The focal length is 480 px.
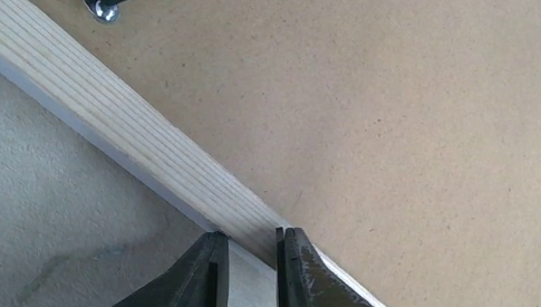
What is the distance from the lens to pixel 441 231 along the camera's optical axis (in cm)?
21.1

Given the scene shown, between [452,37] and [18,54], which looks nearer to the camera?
[18,54]

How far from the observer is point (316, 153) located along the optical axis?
173 millimetres

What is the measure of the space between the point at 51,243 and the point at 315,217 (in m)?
0.087

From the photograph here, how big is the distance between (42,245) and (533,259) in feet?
0.778

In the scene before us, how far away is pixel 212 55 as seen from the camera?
0.494 ft

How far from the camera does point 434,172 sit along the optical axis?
0.208 meters

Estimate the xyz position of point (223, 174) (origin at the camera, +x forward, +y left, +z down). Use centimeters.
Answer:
(14.5, 1.4, 0.6)

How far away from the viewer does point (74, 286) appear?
136mm

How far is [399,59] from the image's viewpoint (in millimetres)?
194

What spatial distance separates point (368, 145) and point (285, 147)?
0.039m

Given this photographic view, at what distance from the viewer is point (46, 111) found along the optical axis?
0.431 feet

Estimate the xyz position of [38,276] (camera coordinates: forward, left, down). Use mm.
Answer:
(131, 64, 34)

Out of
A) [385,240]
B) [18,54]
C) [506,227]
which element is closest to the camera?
[18,54]

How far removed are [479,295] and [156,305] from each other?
0.622ft

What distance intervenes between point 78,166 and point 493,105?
18.9cm

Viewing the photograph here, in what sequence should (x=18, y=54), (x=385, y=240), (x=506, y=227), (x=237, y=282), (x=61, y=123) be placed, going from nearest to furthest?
(x=18, y=54) < (x=61, y=123) < (x=237, y=282) < (x=385, y=240) < (x=506, y=227)

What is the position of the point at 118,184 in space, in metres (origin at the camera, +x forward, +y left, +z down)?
(0.142, 0.045, 0.009)

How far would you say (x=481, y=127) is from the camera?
224mm

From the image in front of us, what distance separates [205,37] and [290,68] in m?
0.032

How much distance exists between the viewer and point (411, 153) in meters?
0.199

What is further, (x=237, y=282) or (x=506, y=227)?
(x=506, y=227)

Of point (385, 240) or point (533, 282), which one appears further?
point (533, 282)
